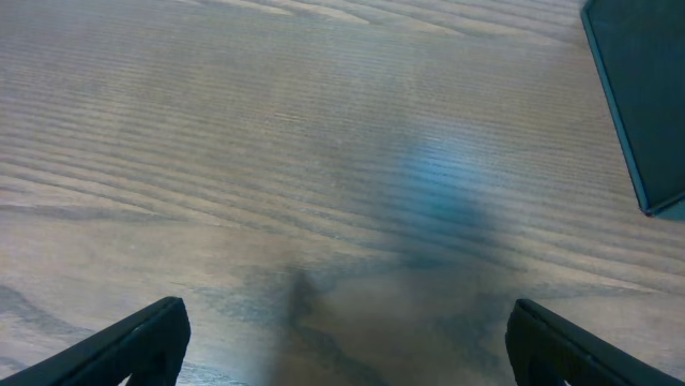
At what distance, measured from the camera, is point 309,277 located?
0.179 meters

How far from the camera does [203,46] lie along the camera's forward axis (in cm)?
25.7

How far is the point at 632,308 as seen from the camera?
0.567 feet

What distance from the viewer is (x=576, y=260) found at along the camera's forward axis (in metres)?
0.184

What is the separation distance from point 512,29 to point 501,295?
20.9 centimetres

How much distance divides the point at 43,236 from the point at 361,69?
8.54 inches

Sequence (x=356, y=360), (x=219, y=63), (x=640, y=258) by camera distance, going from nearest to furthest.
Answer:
(x=356, y=360) < (x=640, y=258) < (x=219, y=63)

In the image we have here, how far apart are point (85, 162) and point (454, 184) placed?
0.223 meters

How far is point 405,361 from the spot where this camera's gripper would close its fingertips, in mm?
84

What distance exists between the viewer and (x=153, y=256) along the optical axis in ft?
0.600

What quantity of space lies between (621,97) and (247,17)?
27.2 cm

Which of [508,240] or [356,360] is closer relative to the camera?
[356,360]

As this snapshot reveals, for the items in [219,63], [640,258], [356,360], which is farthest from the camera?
[219,63]

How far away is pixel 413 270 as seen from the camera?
0.181m

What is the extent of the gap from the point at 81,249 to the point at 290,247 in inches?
4.41

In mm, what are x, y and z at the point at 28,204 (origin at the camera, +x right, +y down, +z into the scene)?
(-181, 6, 196)

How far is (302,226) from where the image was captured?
0.628ft

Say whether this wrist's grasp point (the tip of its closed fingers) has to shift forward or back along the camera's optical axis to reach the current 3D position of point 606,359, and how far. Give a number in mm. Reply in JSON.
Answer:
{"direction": "back", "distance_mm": 33}

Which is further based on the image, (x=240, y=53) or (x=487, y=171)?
(x=240, y=53)

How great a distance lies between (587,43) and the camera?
263 mm

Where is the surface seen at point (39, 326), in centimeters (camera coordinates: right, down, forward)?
(-14.8, 6.4, 16.6)

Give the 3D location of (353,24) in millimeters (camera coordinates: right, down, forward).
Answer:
(7, -132, 269)

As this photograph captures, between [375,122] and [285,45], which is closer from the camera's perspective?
[375,122]

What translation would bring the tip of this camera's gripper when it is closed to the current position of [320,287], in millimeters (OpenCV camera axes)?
(-11, 14, 81)

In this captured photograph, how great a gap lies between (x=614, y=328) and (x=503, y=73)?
0.172 meters

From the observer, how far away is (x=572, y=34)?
0.877 ft

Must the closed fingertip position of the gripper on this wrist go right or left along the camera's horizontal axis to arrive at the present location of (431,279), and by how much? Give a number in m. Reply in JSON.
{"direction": "right", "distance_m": 0.046}
